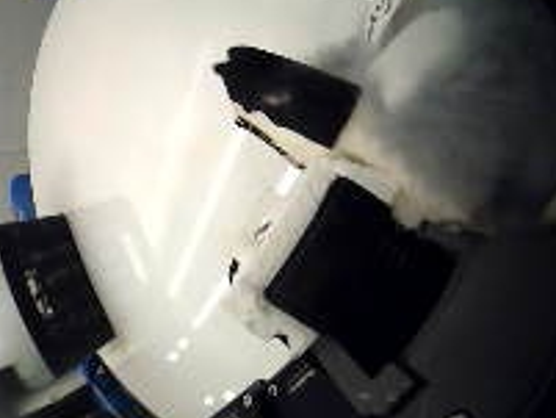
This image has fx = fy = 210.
Relative to the camera, the spot at [65, 161] sits at a depth of 20 cm.
The spot at [65, 283] lies at roughly 21 cm from the camera.
The distance between the camera and the spot at [228, 203] comes out to 12 cm.
